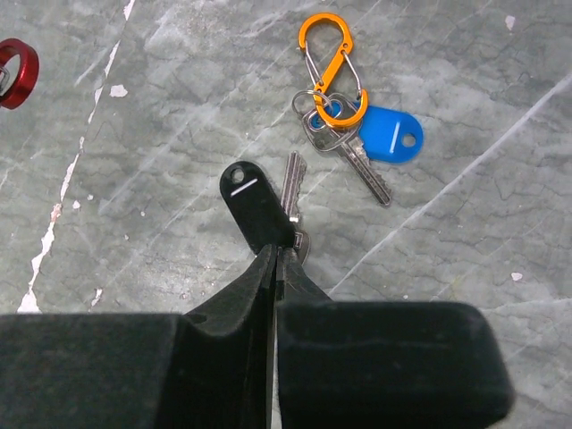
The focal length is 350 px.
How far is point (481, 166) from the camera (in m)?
0.151
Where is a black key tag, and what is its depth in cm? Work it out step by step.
Location: (255, 204)
Opposite edges: (231, 164), (276, 245)
Size in pixels = √((276 - 231)² + (245 - 164)²) = 93 px
Actual size ≈ 4.3 cm
Depth = focal length · actual size / size in pixels = 350 · 4.3 / 93 = 16.2 cm
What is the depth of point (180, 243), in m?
0.169
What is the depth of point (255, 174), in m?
0.161
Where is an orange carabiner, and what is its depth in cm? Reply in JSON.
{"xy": [329, 63], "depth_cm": 15.5}
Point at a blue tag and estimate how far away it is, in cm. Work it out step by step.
Location: (386, 141)
Opposite edges: (359, 129), (422, 143)
Size in pixels = √((422 - 359)² + (143 - 129)²) = 65 px
Actual size ≈ 2.8 cm
Depth = focal length · actual size / size in pixels = 350 · 2.8 / 65 = 15.1 cm
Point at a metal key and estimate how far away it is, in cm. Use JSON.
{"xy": [290, 192], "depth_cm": 16.1}
